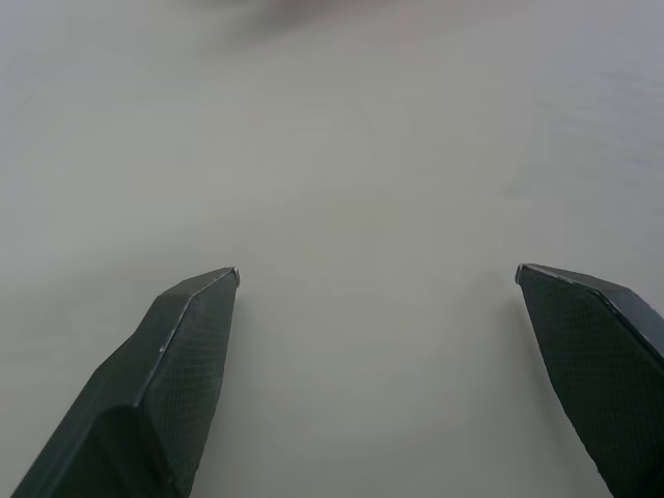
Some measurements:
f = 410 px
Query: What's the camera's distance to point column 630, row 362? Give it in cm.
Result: 6.4
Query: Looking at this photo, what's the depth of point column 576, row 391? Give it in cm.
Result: 7.8
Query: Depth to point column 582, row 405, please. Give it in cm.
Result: 7.6
